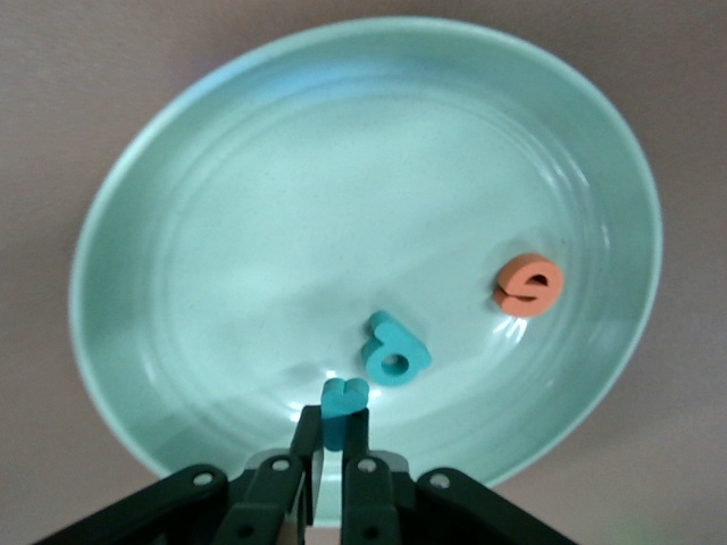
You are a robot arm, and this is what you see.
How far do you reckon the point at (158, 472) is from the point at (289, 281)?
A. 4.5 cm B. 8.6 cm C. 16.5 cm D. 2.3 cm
B
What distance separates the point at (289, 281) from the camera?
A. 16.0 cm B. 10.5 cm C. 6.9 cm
A
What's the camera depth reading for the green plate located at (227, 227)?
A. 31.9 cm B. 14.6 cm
B
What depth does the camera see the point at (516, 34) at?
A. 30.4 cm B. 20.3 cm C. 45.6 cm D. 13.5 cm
D
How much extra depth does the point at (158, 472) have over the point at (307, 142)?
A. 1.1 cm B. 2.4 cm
B
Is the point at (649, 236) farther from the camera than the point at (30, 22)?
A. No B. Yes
B
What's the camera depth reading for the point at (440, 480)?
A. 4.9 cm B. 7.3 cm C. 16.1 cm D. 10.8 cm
D
